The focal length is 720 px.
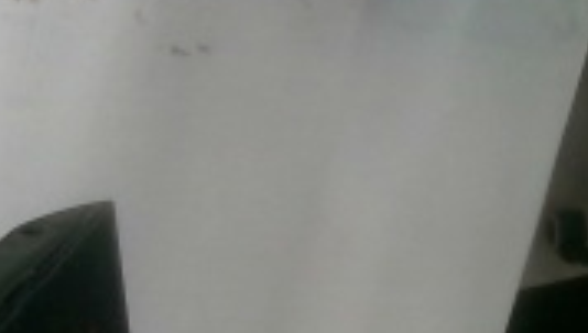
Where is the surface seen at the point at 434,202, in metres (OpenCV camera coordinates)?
(0.062, 0.016, 0.312)

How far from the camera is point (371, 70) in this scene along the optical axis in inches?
12.22

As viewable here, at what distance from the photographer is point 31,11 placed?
12.12 inches

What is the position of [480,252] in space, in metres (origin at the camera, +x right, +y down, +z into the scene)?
(0.083, 0.038, 0.312)

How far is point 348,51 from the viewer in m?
0.31

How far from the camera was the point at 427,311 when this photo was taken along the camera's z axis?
0.31 metres

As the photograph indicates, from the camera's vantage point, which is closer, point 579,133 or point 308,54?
point 308,54

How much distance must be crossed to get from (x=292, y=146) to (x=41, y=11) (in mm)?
118

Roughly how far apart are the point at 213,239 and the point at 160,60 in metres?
0.08

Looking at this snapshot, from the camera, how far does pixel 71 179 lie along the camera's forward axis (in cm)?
30.9

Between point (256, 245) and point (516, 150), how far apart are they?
0.12 metres

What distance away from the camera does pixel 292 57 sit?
0.31 m

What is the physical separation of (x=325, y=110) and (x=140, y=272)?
105 mm

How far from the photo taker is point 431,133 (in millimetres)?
311

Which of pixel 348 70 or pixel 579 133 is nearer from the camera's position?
pixel 348 70

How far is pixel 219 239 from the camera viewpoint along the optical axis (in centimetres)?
31.1

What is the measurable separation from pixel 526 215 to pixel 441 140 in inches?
2.03

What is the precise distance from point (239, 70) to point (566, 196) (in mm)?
786

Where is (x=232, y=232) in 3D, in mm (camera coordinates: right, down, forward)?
(-26, 29, 311)

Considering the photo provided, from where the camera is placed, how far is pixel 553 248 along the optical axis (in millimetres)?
973
